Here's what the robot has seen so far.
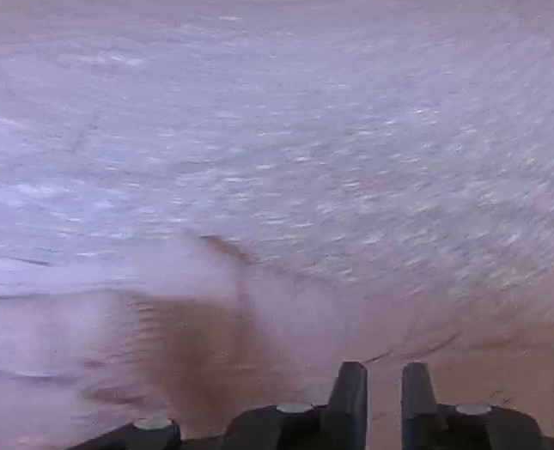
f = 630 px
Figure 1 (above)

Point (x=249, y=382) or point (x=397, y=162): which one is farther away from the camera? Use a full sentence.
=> For point (x=249, y=382) versus point (x=397, y=162), the deeper object is point (x=397, y=162).
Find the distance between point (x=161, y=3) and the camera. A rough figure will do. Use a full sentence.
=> In camera coordinates, point (x=161, y=3) has a depth of 84 cm.
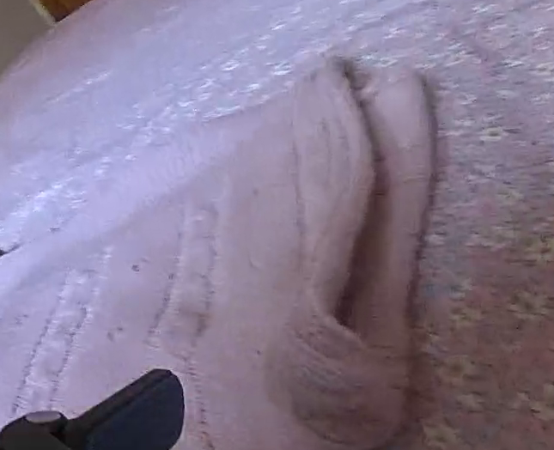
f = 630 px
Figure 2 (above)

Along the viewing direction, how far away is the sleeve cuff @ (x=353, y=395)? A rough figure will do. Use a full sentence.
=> The sleeve cuff @ (x=353, y=395) lies at roughly 19 cm from the camera.
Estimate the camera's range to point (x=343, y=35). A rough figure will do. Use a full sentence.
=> The distance from the camera to point (x=343, y=35) is 41 cm.
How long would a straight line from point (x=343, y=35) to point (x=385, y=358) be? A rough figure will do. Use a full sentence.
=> Going straight from point (x=343, y=35) to point (x=385, y=358) covers 27 cm.
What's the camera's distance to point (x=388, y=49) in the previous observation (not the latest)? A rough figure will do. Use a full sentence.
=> Point (x=388, y=49) in the previous observation (not the latest) has a depth from the camera of 58 cm.
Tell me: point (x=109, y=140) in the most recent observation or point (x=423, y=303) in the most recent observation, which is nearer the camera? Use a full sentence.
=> Comparing point (x=109, y=140) in the most recent observation with point (x=423, y=303) in the most recent observation, the nearer to the camera is point (x=423, y=303) in the most recent observation.
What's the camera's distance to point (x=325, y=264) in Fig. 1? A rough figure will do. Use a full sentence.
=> Along the camera's viewing axis, point (x=325, y=264) in Fig. 1 is 32 cm out.
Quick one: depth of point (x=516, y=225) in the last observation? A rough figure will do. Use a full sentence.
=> Relative to the camera, point (x=516, y=225) in the last observation sits at a depth of 21 cm.
